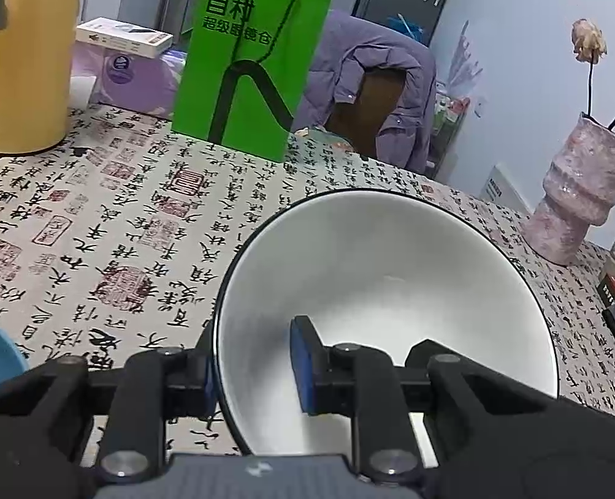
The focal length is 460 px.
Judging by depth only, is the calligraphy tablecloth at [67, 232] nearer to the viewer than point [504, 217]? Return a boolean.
True

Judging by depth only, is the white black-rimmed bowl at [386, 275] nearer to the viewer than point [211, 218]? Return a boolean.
True

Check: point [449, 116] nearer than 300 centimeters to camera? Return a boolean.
True

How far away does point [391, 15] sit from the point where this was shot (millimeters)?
2860

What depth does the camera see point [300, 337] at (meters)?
0.136

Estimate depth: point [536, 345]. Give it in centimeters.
14.8

